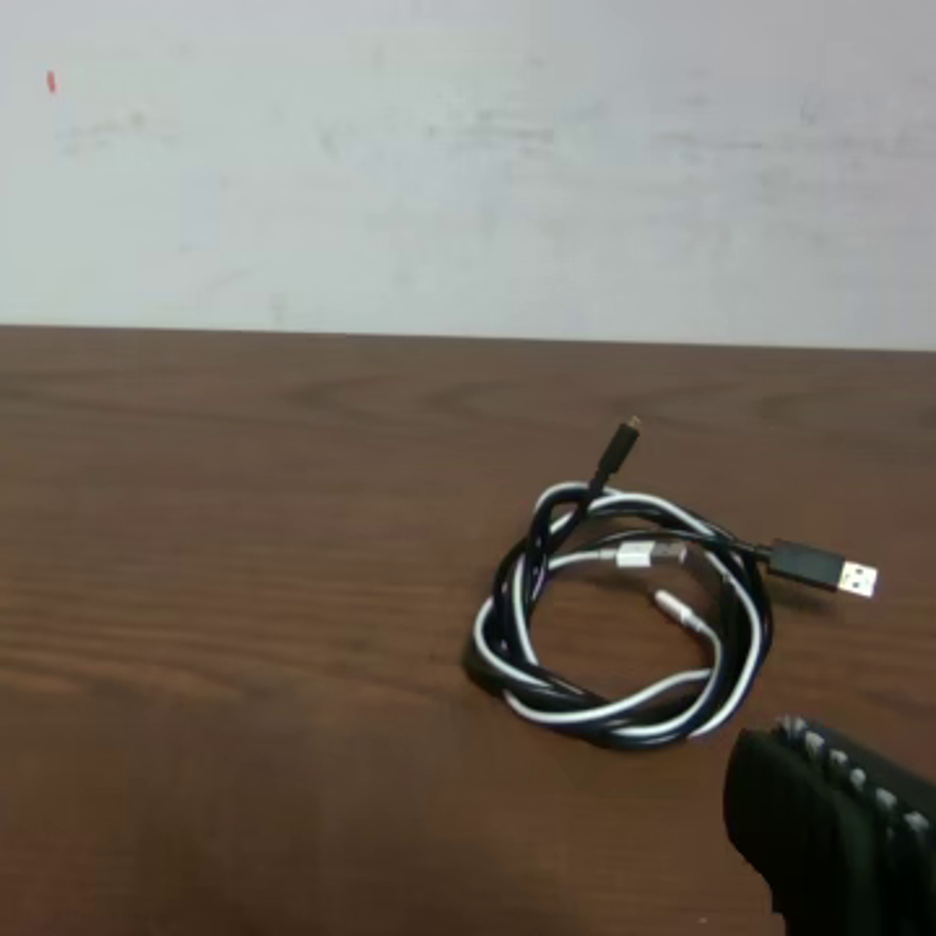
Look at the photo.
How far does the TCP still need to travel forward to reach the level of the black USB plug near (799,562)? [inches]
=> 8.8 inches.
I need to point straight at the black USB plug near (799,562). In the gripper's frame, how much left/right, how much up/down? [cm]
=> Move the gripper 18.4 centimetres to the right and 11.5 centimetres down.
